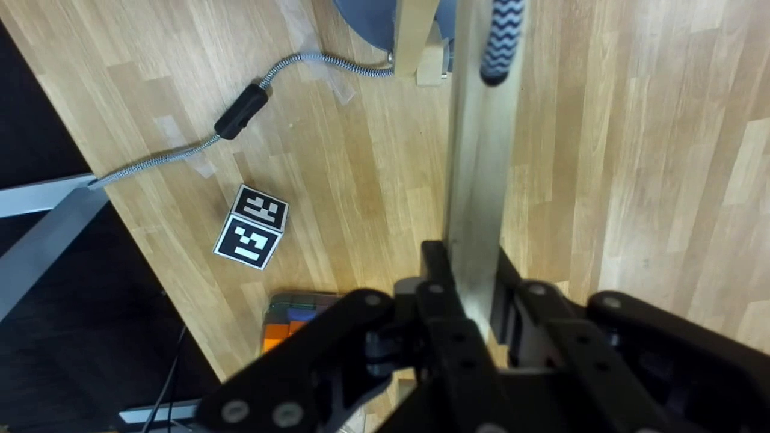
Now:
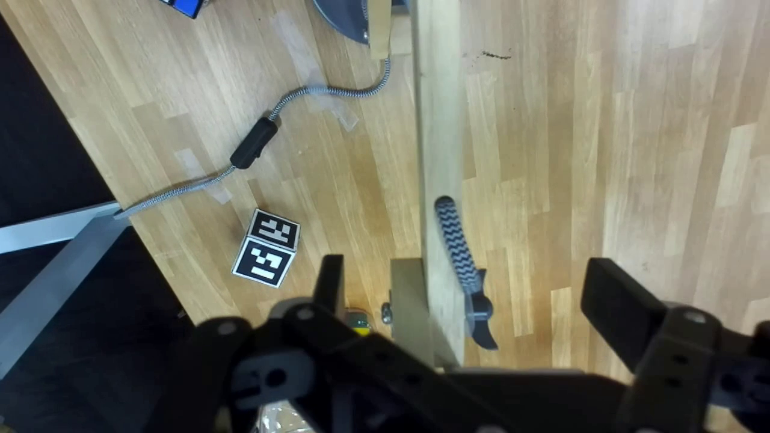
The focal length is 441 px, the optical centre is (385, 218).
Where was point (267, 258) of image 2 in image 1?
[252, 238]
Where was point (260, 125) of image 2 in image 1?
[248, 92]
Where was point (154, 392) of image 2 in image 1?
[135, 369]
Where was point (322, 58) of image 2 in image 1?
[317, 21]
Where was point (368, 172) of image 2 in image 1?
[363, 151]
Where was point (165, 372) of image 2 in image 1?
[147, 349]
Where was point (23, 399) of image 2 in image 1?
[0, 371]
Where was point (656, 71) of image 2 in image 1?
[675, 56]
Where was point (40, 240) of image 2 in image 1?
[19, 209]
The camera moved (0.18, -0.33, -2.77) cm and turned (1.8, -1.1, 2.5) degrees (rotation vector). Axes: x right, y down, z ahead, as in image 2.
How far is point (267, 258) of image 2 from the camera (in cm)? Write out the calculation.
Match in image 1: (252, 238)
Lens distortion: small
Corrected for the turn = (252, 238) rotated by (-1.8, 1.1, -2.5) degrees = (262, 257)
Shift in x = 262 - 267 = -5 px, too small to triangulate
Depth ≈ 45.5 cm
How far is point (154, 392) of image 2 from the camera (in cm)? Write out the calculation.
Match in image 1: (135, 369)
Lens distortion: small
Corrected for the turn = (135, 369) rotated by (-1.8, 1.1, -2.5) degrees = (150, 394)
Shift in x = 150 - 154 = -4 px, too small to triangulate
Depth ≈ 169.7 cm
